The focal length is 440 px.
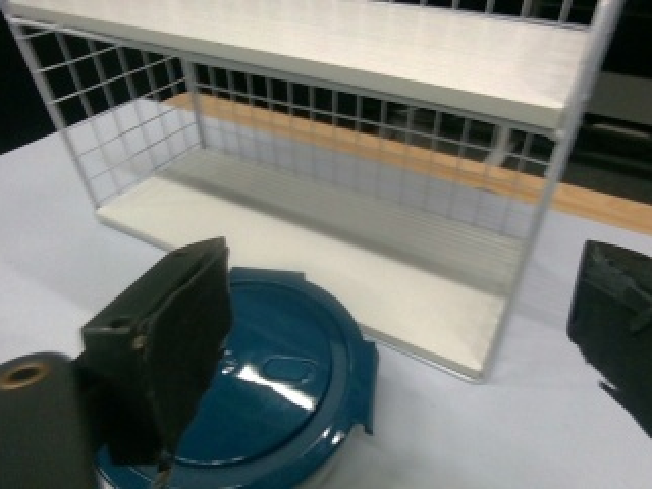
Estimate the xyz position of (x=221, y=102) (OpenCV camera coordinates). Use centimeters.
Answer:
(-16.1, -21.9, 69.7)

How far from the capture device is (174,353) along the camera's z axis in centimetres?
7.2

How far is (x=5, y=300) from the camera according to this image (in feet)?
1.250

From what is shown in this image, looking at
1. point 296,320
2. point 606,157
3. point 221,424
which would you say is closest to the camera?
point 221,424

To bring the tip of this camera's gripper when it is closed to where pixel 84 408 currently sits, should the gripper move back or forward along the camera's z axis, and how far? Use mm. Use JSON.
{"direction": "back", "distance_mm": 55}

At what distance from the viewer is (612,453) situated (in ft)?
0.848

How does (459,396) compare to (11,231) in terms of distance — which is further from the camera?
(11,231)

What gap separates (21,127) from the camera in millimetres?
689

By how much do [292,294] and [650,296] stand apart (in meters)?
0.225

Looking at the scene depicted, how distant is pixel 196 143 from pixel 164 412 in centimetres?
53.3

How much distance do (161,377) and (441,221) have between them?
1.240ft

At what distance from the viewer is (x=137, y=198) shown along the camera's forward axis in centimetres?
46.8

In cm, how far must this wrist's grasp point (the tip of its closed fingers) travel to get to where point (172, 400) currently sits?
6.0

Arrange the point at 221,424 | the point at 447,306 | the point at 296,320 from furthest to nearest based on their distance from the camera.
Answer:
the point at 447,306 → the point at 296,320 → the point at 221,424

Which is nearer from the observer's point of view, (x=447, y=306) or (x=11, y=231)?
(x=447, y=306)

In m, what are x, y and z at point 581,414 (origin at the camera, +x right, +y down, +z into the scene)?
(0.168, 0.112, 0.279)

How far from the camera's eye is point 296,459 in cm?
20.0

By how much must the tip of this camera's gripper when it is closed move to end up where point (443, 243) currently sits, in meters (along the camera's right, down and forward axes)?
(0.090, -0.007, 0.283)

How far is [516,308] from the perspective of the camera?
1.156ft

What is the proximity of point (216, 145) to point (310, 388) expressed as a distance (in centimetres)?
40.7

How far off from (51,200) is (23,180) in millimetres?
67

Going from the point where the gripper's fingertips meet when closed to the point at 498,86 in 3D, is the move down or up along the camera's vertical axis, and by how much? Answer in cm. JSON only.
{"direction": "up", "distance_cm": 7.8}

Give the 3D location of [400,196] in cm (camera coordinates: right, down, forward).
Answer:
(8.0, -5.1, 46.9)

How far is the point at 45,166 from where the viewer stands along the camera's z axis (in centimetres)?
55.2

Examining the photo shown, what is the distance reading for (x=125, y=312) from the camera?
67mm

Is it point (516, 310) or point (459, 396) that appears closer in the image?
point (459, 396)

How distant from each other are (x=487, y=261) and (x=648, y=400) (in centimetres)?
31.5
